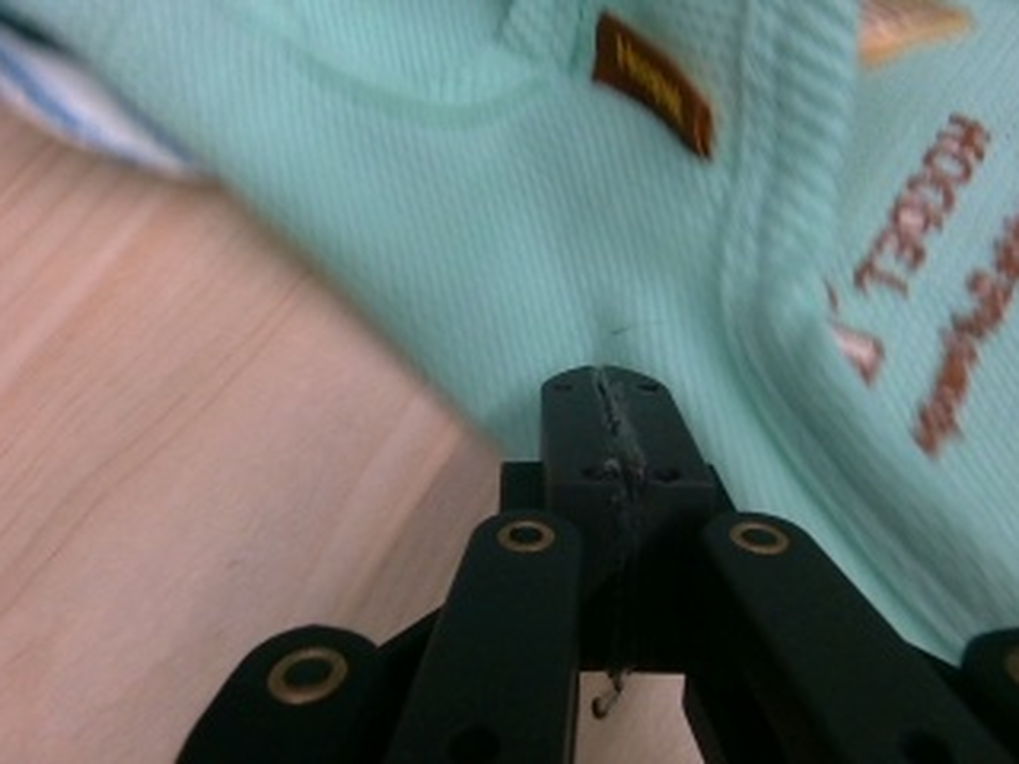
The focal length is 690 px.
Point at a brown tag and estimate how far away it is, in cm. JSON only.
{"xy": [635, 68], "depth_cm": 11.2}
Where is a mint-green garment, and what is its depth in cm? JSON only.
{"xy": [539, 246], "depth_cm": 10.6}
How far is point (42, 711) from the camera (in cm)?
10.2
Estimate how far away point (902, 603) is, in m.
0.093
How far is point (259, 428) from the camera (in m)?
0.115
